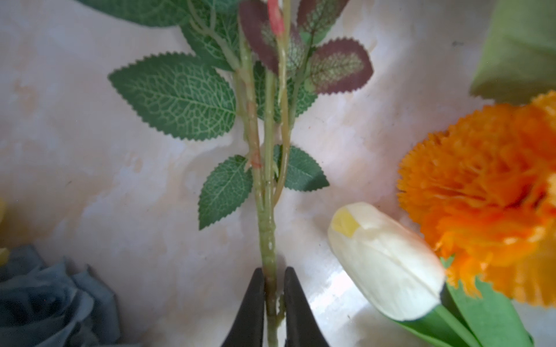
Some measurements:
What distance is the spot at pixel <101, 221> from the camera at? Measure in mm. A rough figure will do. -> I'd estimate 94 millimeters.
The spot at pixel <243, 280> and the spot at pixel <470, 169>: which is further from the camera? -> The spot at pixel <243, 280> is the more distant one.
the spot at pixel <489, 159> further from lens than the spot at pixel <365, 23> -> no
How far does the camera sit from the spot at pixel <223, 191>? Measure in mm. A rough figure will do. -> That's 82 millimeters.
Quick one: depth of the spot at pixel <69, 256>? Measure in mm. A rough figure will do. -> Approximately 95 millimeters.
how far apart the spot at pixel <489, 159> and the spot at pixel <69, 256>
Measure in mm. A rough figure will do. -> Estimated: 177 millimeters.
